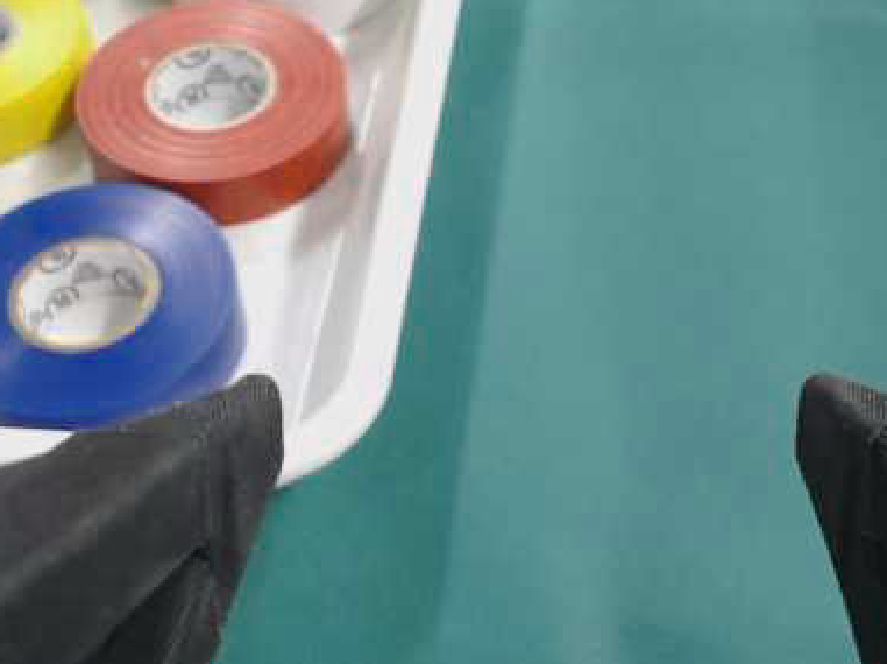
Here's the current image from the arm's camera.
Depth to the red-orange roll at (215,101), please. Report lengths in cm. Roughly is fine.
Roughly 42 cm
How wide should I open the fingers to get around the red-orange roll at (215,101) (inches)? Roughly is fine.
Roughly 3 in
